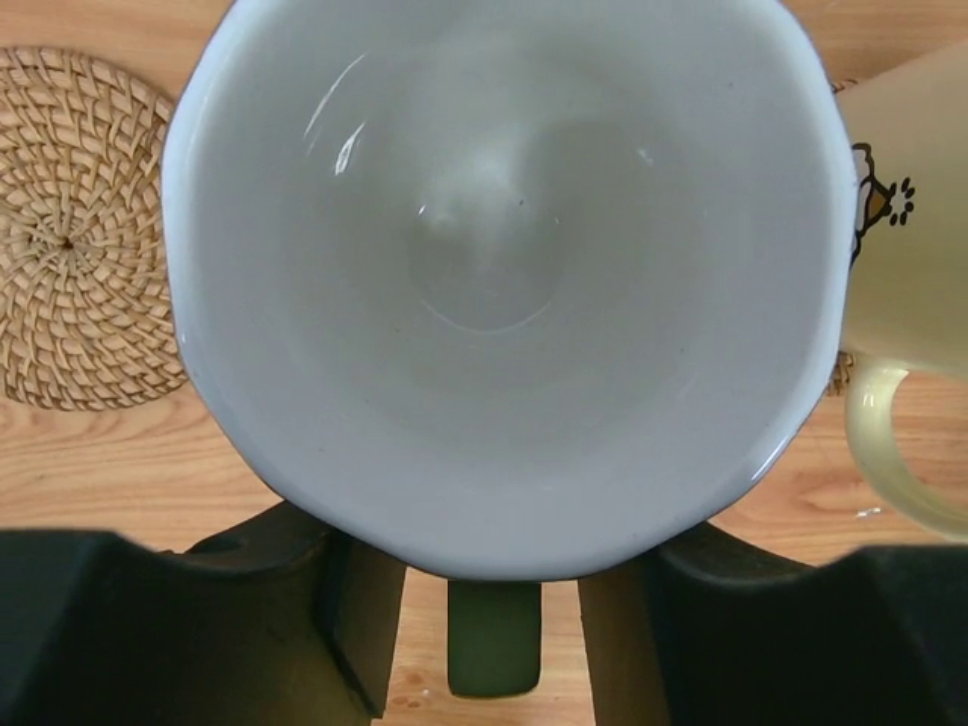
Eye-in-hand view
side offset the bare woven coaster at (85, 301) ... 13 cm to the left
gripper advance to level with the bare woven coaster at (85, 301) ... 5 cm
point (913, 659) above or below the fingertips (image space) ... below
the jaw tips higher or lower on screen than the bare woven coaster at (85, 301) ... lower
